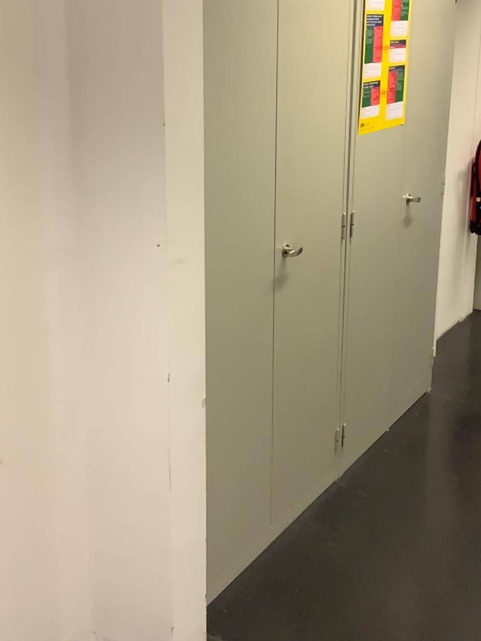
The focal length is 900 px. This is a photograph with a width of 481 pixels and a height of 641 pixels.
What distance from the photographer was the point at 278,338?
2801 millimetres

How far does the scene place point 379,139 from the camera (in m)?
3.18

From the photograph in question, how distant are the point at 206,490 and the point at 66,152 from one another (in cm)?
102

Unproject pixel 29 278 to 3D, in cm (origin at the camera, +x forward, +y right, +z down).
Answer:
(205, -48, -10)

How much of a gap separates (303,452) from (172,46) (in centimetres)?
160

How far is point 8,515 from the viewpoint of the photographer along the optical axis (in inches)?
84.2

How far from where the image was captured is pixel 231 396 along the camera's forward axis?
260 centimetres

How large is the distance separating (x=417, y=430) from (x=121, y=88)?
227 cm

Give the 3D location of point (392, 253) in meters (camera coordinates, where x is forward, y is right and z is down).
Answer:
(3.49, 0.59, -0.26)

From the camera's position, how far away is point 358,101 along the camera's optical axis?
2.97m

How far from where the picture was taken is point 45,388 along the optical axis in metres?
2.19

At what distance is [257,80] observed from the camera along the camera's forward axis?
95.2 inches

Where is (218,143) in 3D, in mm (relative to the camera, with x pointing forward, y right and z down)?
(2358, -57, -469)

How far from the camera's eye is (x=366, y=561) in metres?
2.83

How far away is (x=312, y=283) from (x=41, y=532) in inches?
46.2

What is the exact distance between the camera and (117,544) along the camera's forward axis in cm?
228
